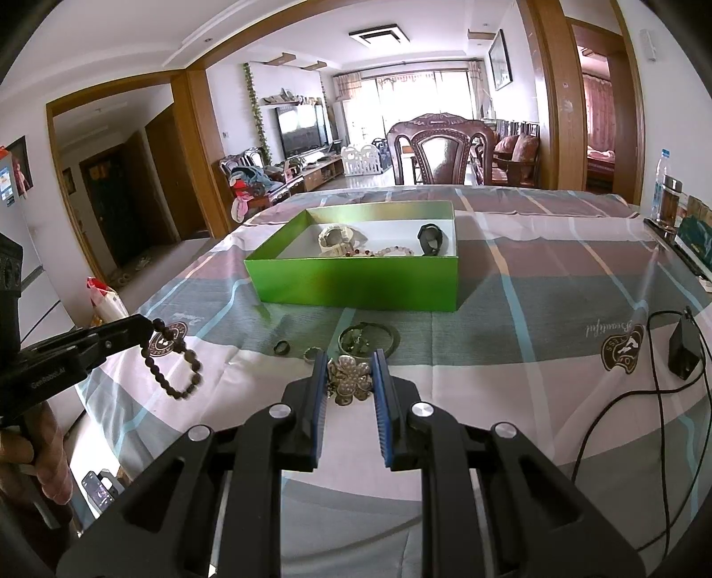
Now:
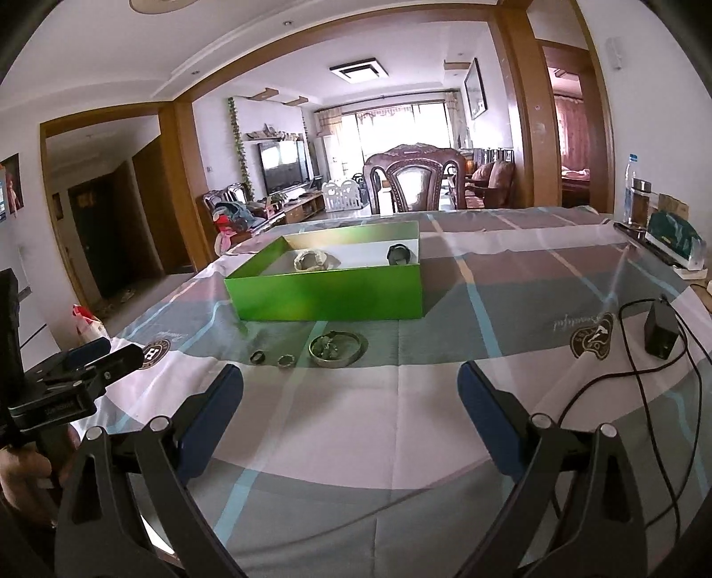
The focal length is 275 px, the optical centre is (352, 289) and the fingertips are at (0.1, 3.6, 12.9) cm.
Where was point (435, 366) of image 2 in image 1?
[470, 369]
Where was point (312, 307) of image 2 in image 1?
[339, 292]
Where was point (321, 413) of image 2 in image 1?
[352, 416]
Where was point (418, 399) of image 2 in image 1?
[453, 405]
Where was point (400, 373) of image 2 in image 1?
[434, 374]
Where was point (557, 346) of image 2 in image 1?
[589, 354]
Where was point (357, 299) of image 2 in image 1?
[388, 287]
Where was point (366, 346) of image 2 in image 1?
[398, 341]
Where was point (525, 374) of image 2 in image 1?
[557, 384]
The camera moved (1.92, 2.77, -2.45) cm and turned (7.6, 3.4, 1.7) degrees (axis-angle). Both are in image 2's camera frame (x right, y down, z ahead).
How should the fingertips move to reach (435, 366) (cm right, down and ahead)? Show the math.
Same point in image 1: (470, 369)
Lens distortion: too large to triangulate
Depth by eye ≈ 25.7 cm
Right of the camera ≈ 8.3 cm
Down from the camera ≈ 7.7 cm
Offset = (right, down, depth) - fingertips = (8.3, 7.7, 25.7) - (0.1, 3.6, 12.9) = (8.2, 4.1, 12.8) cm
Is that point where the fingertips would close? no
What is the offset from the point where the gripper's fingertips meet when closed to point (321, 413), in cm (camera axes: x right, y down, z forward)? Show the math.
Same point in image 1: (352, 416)
Lens distortion: small
Without the rotation = (352, 416) rotated by (-7.6, -3.4, -1.7) degrees = (340, 464)
Disparity in y = 464 - 413 = 51 px
Pixels from centre = 464 - 289 = 175 px
Depth = (focal length * move down - pixels from centre * move ahead) / disparity = (275 * 2.77 - 175 * (-2.45)) / 51 = (761.75 - (-428.75)) / 51 = 1190.5 / 51 = 23.3 cm
Right of the camera ≈ -2.8 cm
Down from the camera ≈ 11.4 cm
Offset = (right, down, depth) - fingertips = (-2.8, 11.4, 23.3) - (0.1, 3.6, 12.9) = (-2.9, 7.8, 10.4) cm
Is that point where the fingertips would close? no
